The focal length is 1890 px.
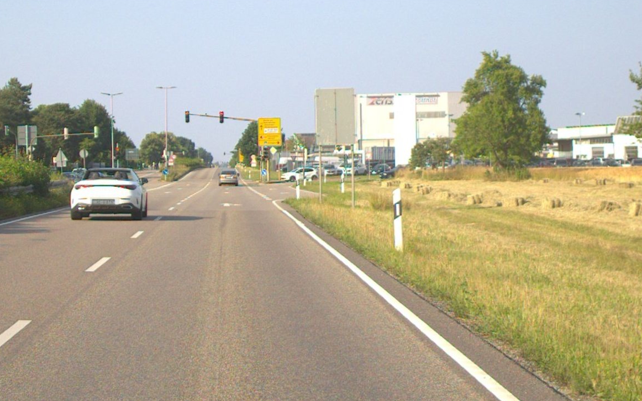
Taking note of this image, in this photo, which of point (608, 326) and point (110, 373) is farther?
point (608, 326)

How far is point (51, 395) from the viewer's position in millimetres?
12119

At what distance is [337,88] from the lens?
223ft

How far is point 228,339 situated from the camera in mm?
15897

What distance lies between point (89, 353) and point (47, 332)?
5.47 ft

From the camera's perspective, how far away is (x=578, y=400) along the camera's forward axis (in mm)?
12335

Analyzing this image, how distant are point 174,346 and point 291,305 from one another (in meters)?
4.57

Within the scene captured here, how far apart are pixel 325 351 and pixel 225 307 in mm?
4230

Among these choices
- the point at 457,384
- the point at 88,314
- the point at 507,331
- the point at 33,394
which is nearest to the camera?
the point at 33,394

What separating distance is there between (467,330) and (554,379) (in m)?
3.15

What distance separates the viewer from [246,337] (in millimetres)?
16074

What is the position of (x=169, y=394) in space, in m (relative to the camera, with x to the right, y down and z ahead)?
(-0.98, 1.24, 12.20)

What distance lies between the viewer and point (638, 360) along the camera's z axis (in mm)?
14364

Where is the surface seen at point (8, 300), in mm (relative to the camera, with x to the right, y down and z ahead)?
(-3295, 1044, 19881)

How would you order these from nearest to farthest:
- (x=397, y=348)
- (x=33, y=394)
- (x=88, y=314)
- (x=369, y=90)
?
(x=33, y=394), (x=397, y=348), (x=88, y=314), (x=369, y=90)

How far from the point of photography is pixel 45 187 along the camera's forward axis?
60277 millimetres

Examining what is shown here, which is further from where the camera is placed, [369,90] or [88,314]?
[369,90]

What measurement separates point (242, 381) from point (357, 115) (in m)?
55.4

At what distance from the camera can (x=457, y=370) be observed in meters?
13.6

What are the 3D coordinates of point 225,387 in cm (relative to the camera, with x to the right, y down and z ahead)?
(-64, 124, 1262)

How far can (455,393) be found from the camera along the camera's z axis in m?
12.5

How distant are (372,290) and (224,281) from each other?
239cm

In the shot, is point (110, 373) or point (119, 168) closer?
point (110, 373)
